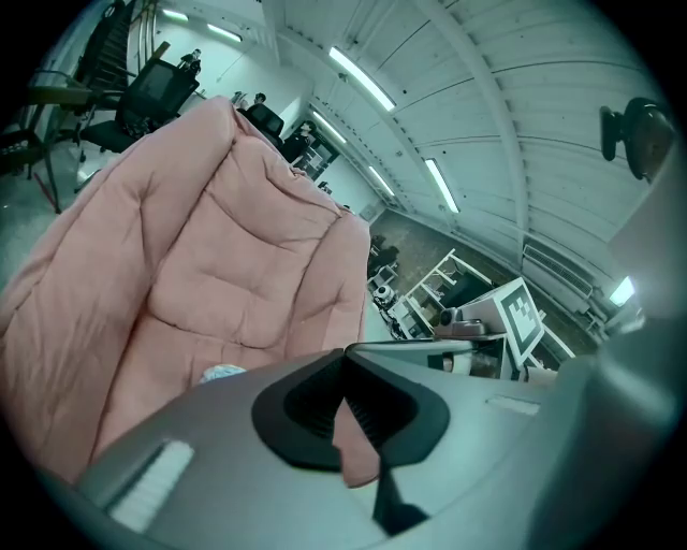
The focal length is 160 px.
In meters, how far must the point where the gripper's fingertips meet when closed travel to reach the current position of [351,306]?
0.34

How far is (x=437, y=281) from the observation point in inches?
123.30

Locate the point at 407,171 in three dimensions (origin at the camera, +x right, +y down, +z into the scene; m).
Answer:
(1.634, -2.567, 3.576)

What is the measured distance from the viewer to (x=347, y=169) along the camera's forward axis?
430.2 cm

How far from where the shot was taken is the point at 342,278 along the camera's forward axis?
0.47 metres

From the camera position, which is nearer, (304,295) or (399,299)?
(304,295)

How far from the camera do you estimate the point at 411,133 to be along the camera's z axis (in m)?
2.38

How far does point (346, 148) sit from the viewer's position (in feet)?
13.37

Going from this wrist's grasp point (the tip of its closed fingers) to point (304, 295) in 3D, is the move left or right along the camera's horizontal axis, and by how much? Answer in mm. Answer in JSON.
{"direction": "left", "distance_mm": 121}

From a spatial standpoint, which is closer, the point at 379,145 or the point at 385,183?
the point at 379,145

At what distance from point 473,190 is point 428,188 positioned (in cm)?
127.9

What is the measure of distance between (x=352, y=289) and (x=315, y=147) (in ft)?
17.94

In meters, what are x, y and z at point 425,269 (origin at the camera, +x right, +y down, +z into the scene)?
(2.123, -0.081, 3.904)

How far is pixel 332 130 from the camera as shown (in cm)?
365.5

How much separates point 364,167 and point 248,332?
5.19 metres

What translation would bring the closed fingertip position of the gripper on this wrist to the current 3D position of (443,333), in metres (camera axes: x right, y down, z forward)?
(0.106, 0.016, 0.051)

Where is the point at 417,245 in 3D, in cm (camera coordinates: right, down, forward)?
(216.4, -78.5, 446.8)

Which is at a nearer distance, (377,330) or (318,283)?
(318,283)

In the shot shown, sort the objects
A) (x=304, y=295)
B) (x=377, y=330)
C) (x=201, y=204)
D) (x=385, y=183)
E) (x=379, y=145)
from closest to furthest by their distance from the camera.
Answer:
(x=201, y=204)
(x=304, y=295)
(x=377, y=330)
(x=379, y=145)
(x=385, y=183)

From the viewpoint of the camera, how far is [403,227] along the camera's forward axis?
197.68 inches

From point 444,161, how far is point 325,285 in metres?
3.44

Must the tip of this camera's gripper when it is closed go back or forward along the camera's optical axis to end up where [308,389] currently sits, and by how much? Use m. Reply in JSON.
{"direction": "back", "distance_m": 0.041}

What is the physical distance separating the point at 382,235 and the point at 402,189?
1620 mm

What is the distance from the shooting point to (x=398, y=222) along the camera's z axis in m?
4.99

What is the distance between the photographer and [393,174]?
425.1 cm

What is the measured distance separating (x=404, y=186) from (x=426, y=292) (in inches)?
129.12

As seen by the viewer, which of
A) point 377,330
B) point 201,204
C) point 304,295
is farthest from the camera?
point 377,330
